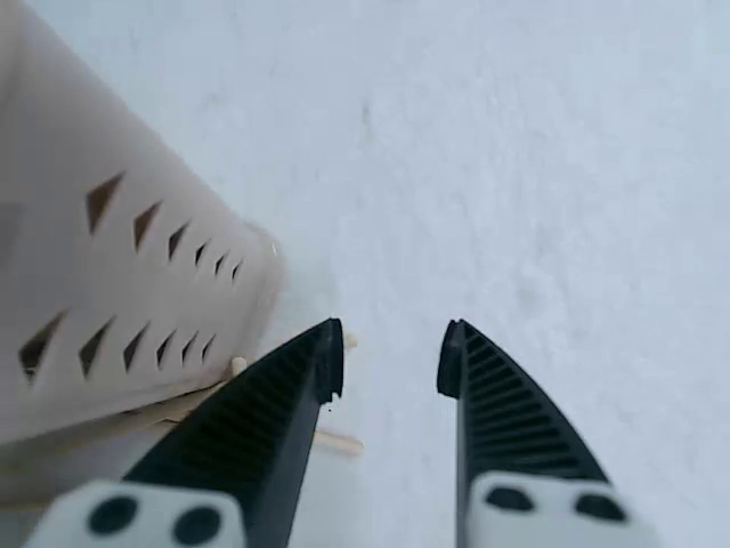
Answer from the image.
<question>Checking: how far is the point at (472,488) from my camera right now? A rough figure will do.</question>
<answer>8 centimeters</answer>
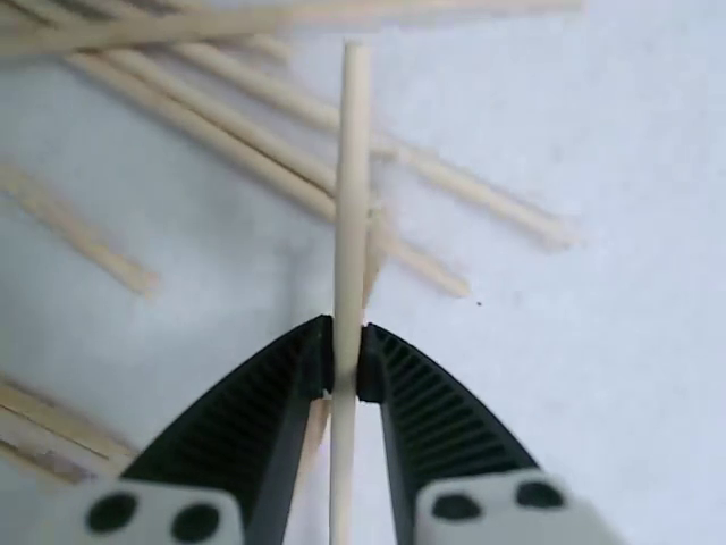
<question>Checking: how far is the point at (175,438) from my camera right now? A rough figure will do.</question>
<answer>9 centimeters</answer>
